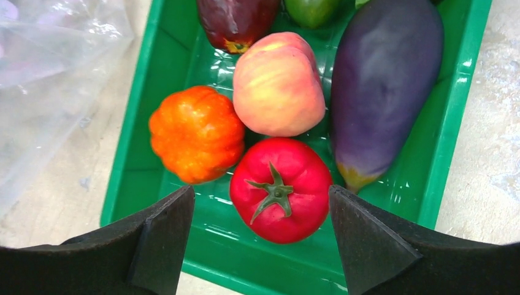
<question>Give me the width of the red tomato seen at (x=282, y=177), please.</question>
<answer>7.5 cm</answer>
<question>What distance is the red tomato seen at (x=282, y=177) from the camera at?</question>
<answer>18.7 cm</answer>
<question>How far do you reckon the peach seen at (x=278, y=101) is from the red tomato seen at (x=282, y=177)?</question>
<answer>5.3 cm</answer>
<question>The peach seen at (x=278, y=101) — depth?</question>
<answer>18.1 cm</answer>
